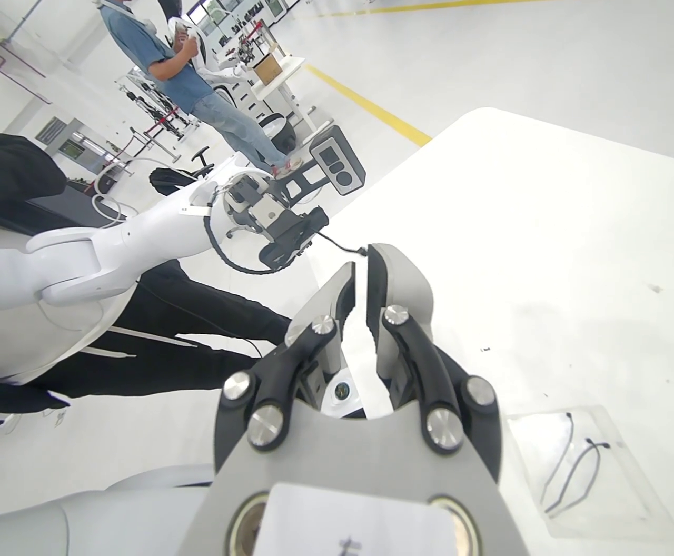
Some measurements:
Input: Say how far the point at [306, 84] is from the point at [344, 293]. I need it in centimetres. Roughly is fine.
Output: Just about 443 cm.
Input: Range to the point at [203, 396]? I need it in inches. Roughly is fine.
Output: It's roughly 58 in from the lens.
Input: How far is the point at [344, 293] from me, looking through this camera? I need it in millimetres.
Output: I'd estimate 106 mm.
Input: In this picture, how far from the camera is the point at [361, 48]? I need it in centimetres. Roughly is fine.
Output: The camera is 320 cm from the point at [361, 48].
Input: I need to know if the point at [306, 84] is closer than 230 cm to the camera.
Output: no
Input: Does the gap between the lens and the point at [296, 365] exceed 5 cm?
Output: yes
